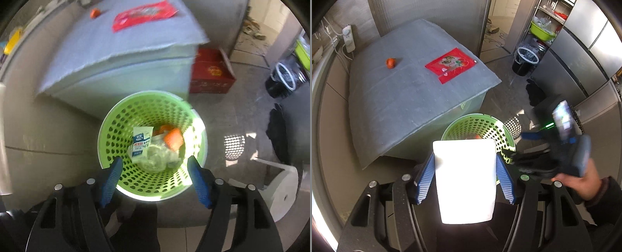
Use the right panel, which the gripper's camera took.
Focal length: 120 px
depth from camera for the grey table at (x=405, y=93)
I need it in cm. No need to be exact. I'd say 26 cm.
depth from camera for point (x=378, y=102)
I need it in cm. No need to be exact. I'd say 25 cm.
depth from camera for the red wrapper at (x=451, y=64)
I need it in cm. No need to be exact. I'd say 28 cm.
depth from camera for the green perforated trash basket at (x=497, y=133)
I need it in cm. No need to be exact. I'd say 47 cm.
depth from camera for the white paper cup at (x=465, y=180)
I need it in cm. No need to be exact. I'd say 10 cm.
depth from camera for point (x=393, y=155)
I need it in cm. No need to be exact. I'd say 33 cm.
please estimate depth for point (x=523, y=39)
I need it in cm. No need to be exact. Close to 109 cm.
